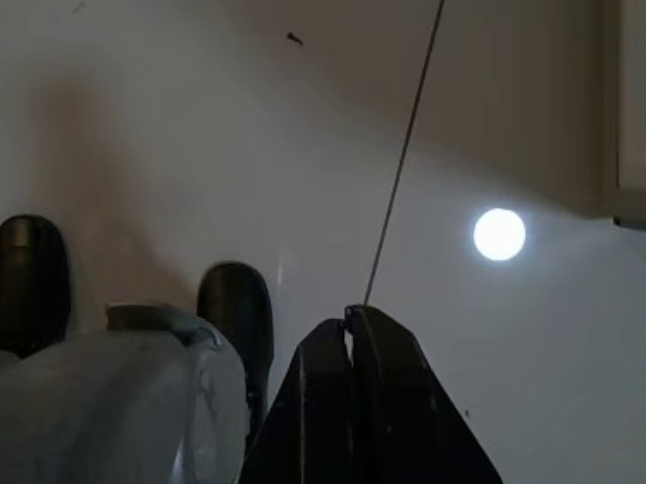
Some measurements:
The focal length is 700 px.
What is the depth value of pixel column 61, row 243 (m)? 0.643 m
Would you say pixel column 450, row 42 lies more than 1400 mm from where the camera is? no
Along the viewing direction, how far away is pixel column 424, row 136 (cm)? 63.8 cm
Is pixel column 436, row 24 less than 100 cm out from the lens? yes
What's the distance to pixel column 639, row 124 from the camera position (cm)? 49.8 cm
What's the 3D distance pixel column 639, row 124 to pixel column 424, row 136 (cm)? 19.2 cm
